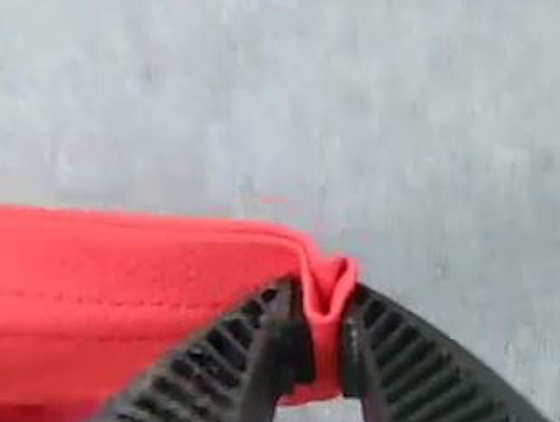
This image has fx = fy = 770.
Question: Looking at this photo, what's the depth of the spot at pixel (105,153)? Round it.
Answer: 38cm from the camera.

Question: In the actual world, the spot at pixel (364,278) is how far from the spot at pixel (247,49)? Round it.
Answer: The distance is about 13cm.

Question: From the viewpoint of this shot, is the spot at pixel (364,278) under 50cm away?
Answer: yes

